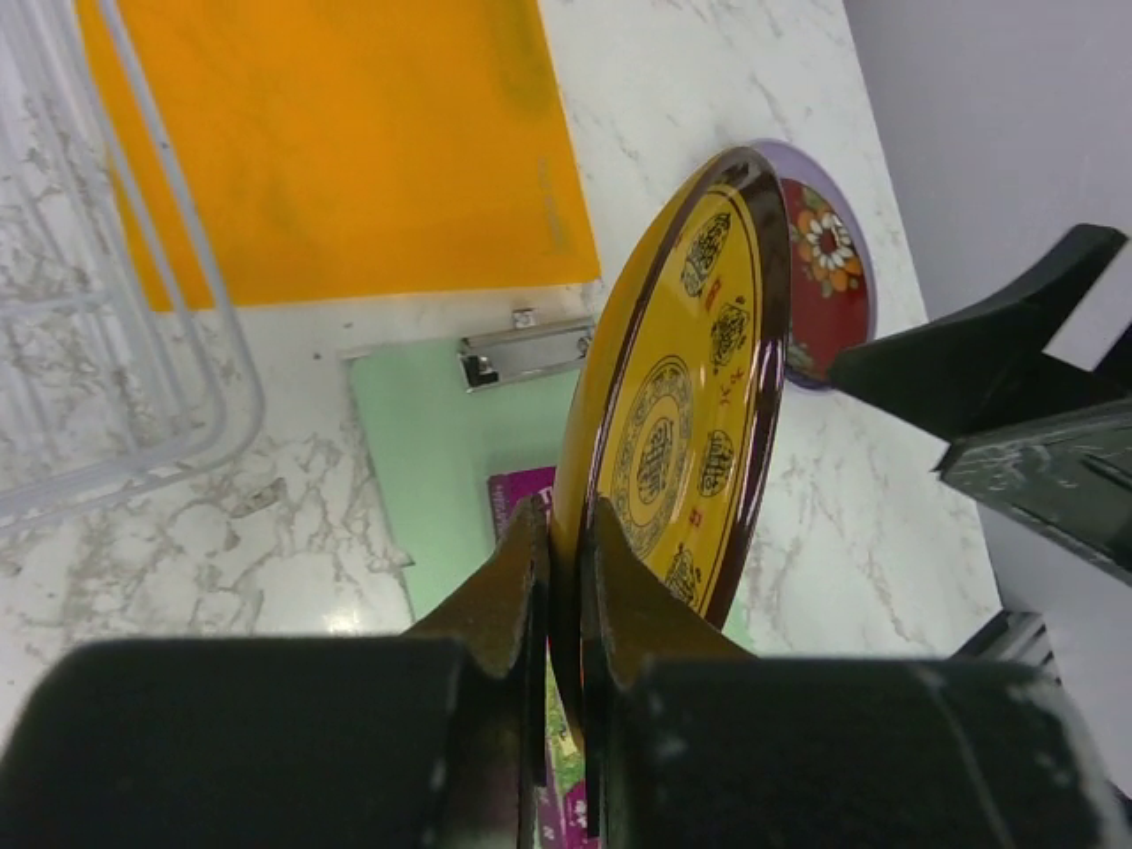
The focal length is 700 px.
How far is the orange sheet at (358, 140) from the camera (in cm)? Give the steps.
Real size: about 21.1 cm
Edge pixels: (177, 153), (565, 127)
Apparent size = sqrt((565 - 177)^2 + (153 - 127)^2) = 389 px
Distance = focal length * real size / apparent size = 700 * 21.1 / 389 = 38.0 cm
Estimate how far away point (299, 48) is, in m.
0.340
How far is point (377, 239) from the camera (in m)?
0.351
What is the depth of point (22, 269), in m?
0.267
